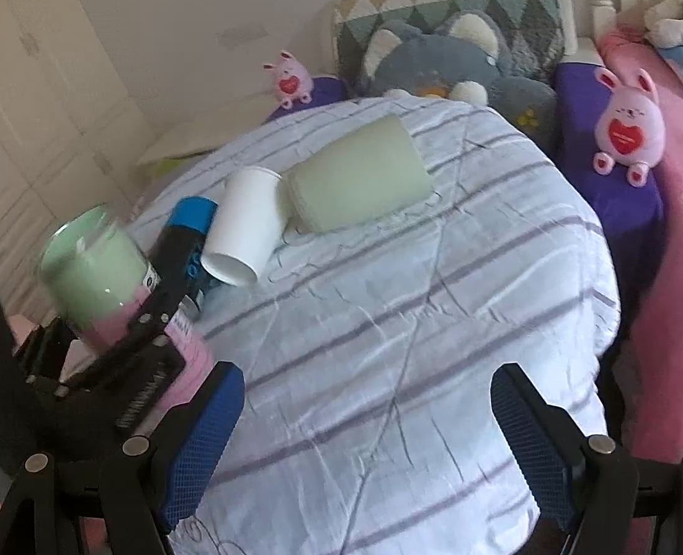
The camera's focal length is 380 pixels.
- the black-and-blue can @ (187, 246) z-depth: 312 mm.
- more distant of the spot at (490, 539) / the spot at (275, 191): The spot at (275, 191).
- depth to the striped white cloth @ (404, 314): 248 mm.
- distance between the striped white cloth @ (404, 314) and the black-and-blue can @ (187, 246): 192 mm.
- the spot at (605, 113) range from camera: 431 mm.
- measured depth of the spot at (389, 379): 220 mm.
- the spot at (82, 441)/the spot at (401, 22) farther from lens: The spot at (401, 22).
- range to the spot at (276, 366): 256 mm.
